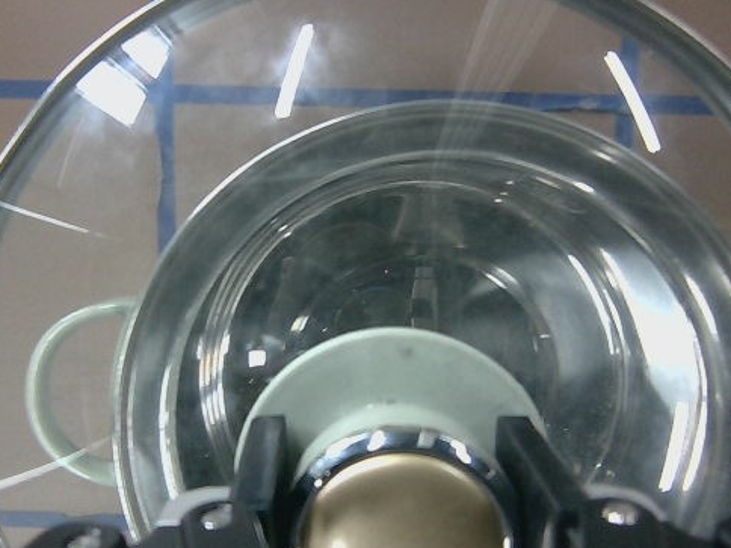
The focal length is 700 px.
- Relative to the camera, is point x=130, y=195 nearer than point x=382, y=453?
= no
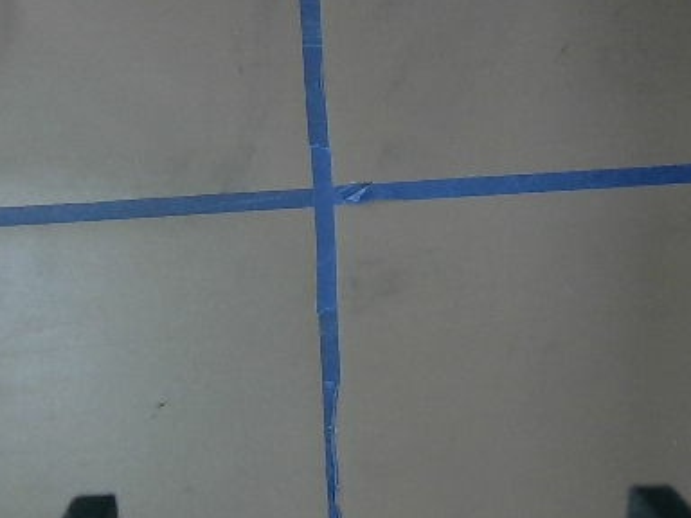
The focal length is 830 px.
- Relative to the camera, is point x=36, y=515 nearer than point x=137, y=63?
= no
